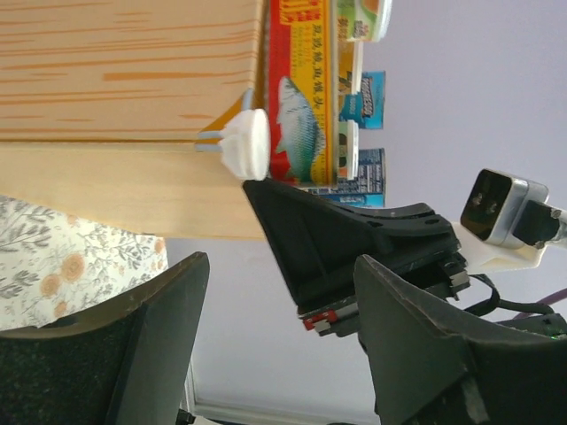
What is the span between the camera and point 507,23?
0.550 m

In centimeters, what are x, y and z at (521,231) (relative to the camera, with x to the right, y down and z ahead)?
(13.4, 0.8, 19.4)

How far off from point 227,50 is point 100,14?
0.086 m

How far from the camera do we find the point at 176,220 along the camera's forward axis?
41.6 cm

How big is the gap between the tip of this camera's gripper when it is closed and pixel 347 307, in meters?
0.068

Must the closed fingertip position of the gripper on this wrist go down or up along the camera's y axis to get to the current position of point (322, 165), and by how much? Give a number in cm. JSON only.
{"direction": "up", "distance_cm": 4.9}

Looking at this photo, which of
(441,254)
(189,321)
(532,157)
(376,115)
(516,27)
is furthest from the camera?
(532,157)

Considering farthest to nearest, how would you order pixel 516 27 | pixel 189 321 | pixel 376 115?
1. pixel 516 27
2. pixel 376 115
3. pixel 189 321

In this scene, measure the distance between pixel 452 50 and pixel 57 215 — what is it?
652 millimetres

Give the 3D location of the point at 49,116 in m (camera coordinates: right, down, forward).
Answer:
(-0.138, -0.059, 0.198)

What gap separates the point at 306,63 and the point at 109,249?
0.464 m

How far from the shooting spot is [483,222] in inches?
8.43

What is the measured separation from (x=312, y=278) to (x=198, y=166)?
0.320ft

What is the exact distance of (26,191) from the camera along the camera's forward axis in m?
0.325

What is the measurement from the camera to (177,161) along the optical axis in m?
0.204

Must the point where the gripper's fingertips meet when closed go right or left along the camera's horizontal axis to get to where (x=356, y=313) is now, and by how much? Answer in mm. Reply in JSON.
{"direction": "right", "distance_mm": 44}

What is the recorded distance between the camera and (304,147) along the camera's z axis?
0.200m

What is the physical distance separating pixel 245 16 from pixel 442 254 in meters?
0.172

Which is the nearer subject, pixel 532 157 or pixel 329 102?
pixel 329 102

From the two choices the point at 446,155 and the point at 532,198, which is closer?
the point at 532,198

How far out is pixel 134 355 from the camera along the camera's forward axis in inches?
3.22

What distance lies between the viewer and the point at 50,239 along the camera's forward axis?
0.422m

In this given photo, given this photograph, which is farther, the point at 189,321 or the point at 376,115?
the point at 376,115

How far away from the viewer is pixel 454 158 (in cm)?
62.1

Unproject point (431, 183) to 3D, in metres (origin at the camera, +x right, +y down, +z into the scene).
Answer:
(0.272, -0.062, 0.639)

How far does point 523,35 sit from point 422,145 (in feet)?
0.737

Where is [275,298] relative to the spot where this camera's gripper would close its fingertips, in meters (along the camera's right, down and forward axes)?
(-0.017, 0.158, 0.595)
